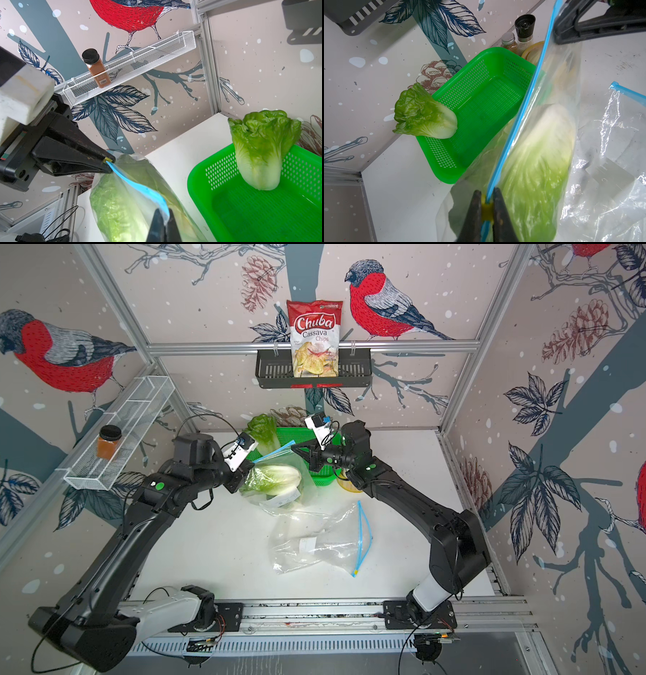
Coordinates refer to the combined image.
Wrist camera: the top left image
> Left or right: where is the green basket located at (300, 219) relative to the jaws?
right
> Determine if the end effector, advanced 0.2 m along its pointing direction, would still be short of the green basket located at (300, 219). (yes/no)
No
